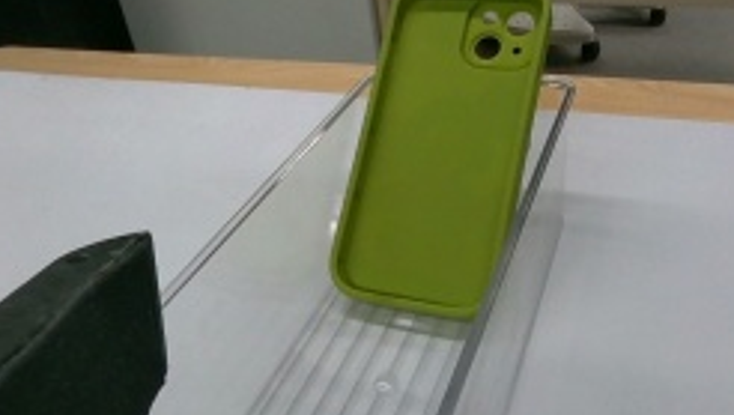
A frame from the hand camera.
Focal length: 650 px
further back: the surface at (374, 303) or the surface at (88, 43): the surface at (88, 43)
3D distance between the surface at (613, 13) and the green phone case near (443, 144): 84 inches
the surface at (463, 58) / the surface at (88, 43) distance: 63 inches
lens-to-green phone case near (443, 144) distance: 11 inches
